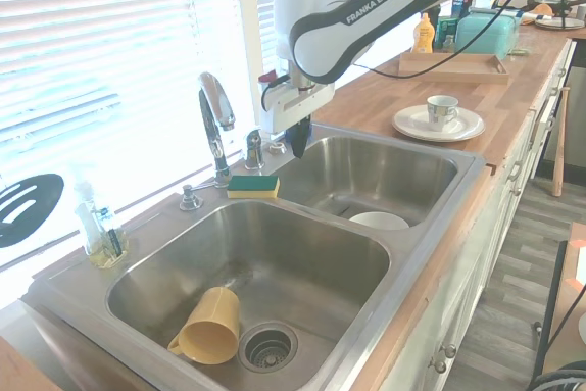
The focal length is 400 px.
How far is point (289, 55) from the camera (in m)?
0.687
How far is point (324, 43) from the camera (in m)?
0.558
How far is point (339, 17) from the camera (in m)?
0.540
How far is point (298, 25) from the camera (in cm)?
57.4
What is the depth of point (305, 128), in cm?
82.1
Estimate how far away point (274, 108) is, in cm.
69.9
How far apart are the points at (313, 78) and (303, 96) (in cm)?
16.2
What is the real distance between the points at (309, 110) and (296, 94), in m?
0.064
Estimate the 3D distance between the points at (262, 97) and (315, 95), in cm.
13.9
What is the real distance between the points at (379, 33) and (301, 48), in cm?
11.2
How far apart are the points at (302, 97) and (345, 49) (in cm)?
21.4
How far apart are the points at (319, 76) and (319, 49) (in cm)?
4.0
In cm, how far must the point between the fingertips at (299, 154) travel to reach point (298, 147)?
3.0
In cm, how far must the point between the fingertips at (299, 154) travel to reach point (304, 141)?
3.7
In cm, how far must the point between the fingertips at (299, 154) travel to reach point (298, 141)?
4.7
